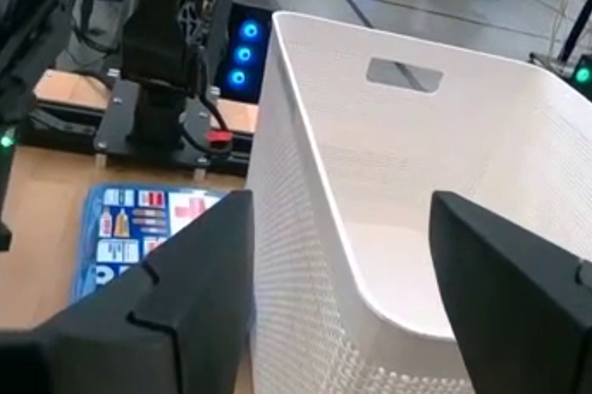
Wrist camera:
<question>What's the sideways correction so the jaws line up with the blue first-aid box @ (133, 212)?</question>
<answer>left 14.9 cm</answer>
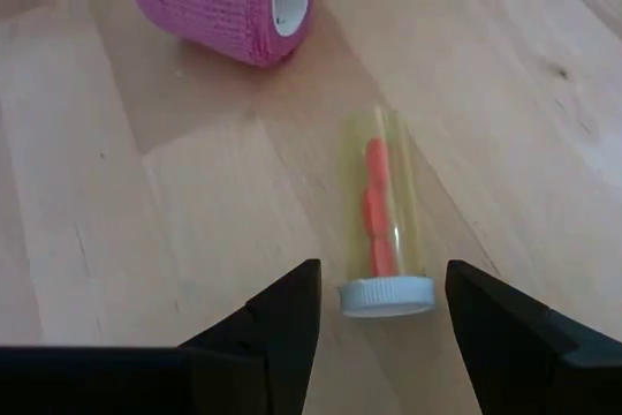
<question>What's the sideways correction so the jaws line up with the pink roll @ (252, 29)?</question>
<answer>left 4.3 cm</answer>
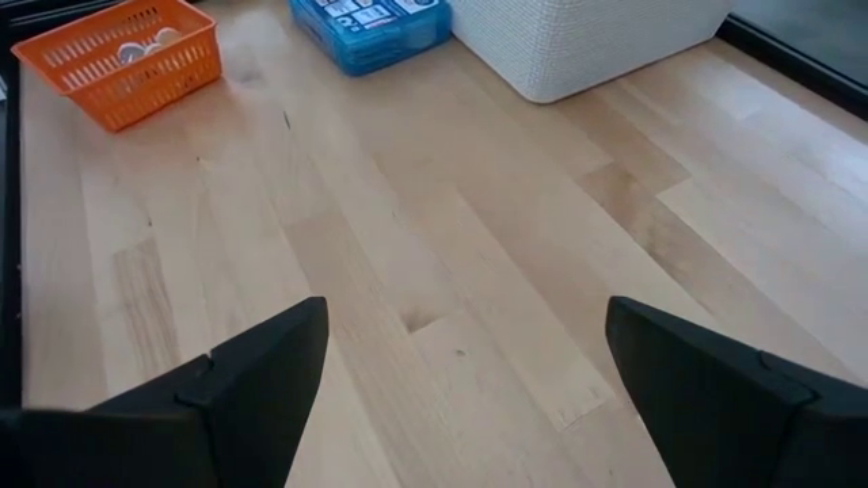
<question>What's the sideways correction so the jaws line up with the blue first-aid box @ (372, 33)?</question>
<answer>left 7.1 cm</answer>
